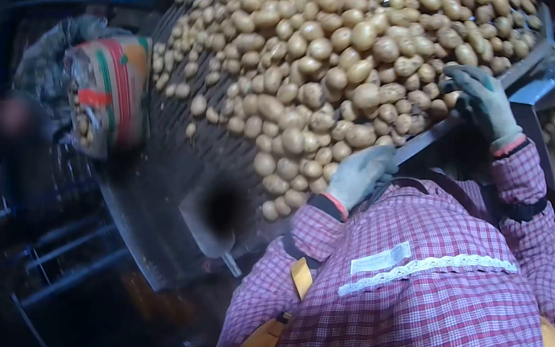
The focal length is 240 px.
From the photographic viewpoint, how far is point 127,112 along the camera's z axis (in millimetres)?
667

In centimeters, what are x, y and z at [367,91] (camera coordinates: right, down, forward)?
(17.7, -16.6, 43.1)

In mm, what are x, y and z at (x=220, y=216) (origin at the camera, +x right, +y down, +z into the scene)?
(-183, 137, 740)

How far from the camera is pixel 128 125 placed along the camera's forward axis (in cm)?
69.4

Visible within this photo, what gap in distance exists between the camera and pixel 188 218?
0.803m

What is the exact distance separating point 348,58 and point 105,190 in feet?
4.723

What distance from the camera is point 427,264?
0.170m

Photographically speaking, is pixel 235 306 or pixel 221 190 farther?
pixel 221 190

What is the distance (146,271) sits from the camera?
113.3 cm

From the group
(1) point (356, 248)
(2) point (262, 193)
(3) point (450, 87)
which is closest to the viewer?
(1) point (356, 248)

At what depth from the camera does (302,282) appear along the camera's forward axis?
11.71 inches

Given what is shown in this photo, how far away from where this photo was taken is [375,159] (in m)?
0.361

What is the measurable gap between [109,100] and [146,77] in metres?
0.202

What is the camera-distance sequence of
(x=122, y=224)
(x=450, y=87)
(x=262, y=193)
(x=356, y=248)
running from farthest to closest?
1. (x=122, y=224)
2. (x=262, y=193)
3. (x=450, y=87)
4. (x=356, y=248)

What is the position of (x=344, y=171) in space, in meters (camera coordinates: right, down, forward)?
(0.109, -0.003, 0.379)

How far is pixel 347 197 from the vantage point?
366 mm

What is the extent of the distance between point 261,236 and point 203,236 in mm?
226

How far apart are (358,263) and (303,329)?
0.305ft

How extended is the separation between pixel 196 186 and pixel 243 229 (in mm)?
226

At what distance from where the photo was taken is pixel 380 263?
212 millimetres

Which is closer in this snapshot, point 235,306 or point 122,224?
point 235,306

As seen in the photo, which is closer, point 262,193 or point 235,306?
point 235,306

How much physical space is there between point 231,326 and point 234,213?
0.476 meters
